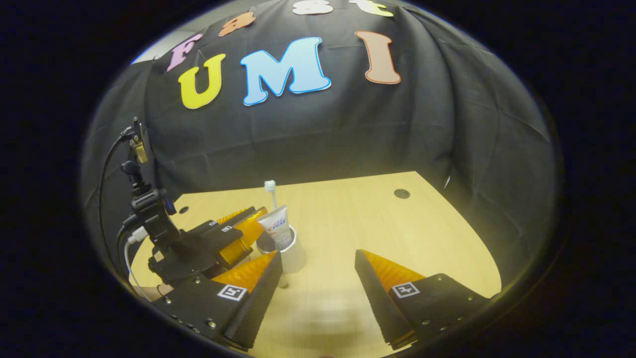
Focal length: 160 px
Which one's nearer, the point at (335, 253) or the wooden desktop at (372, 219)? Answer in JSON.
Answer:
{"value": "point at (335, 253)"}
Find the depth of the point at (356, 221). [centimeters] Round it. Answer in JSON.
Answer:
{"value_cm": 39}
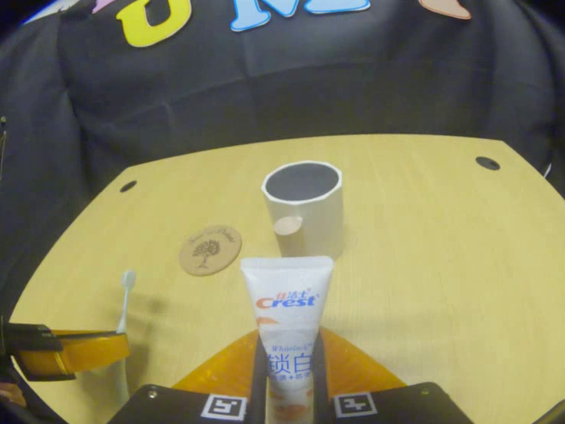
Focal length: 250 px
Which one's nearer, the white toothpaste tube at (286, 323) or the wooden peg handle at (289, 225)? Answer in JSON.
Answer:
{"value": "white toothpaste tube"}
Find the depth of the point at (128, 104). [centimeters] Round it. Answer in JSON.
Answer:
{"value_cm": 63}
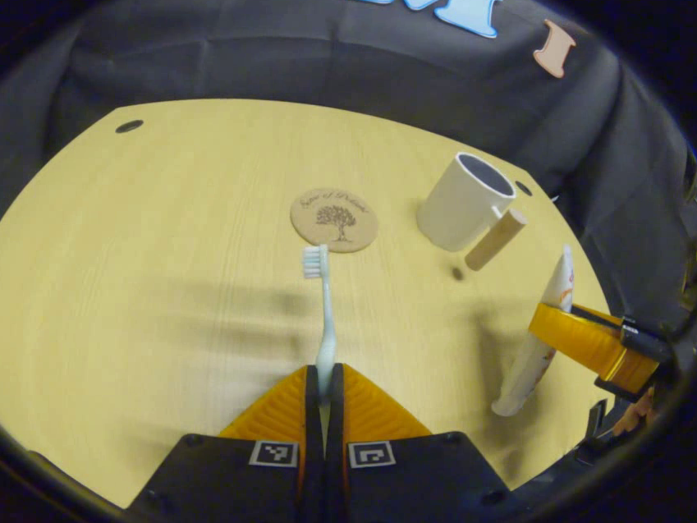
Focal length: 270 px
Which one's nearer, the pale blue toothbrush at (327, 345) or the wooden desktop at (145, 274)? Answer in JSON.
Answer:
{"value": "pale blue toothbrush"}
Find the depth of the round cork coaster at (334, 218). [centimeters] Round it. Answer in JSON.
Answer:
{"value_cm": 29}
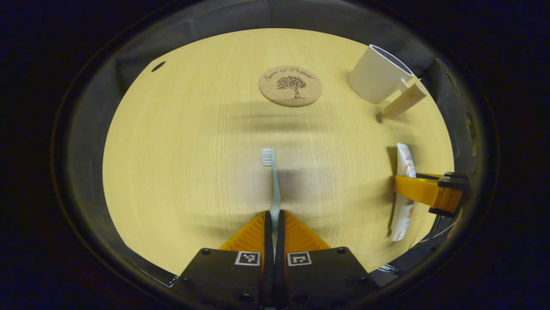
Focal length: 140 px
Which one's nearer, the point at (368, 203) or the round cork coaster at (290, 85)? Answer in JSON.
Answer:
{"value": "point at (368, 203)"}
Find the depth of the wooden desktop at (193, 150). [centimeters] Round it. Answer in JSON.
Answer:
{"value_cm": 16}
